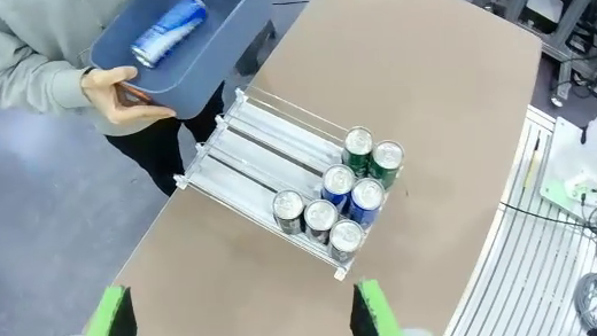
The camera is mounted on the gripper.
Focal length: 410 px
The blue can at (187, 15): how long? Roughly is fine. 146 mm
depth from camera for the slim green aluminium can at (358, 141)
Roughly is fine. 664 mm
